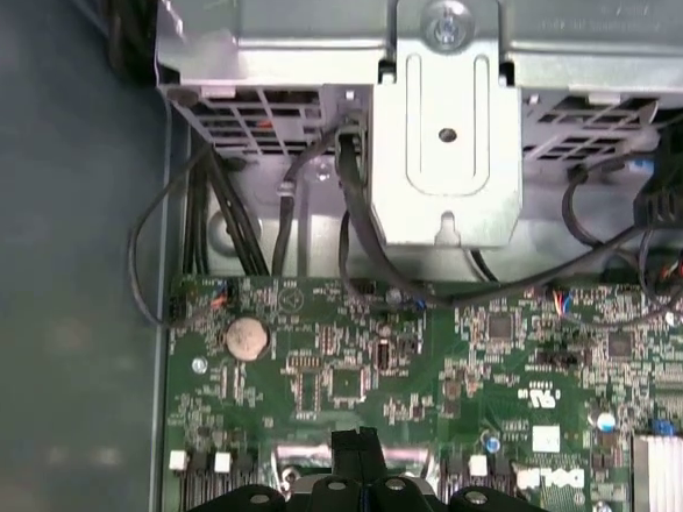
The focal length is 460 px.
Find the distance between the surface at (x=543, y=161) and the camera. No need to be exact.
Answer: 24 centimeters
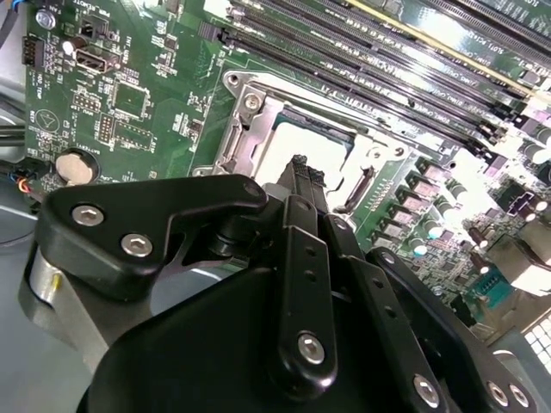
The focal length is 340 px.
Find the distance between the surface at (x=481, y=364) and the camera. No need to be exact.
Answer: 8 centimeters
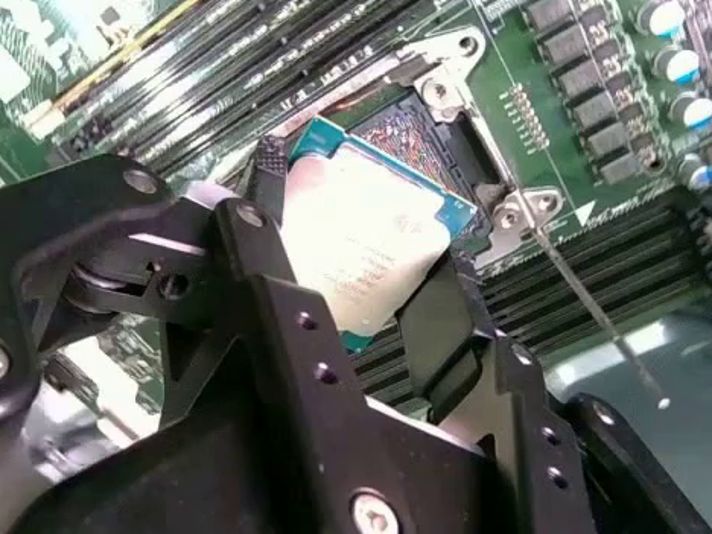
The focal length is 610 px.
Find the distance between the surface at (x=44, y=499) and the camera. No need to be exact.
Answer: 6 centimeters
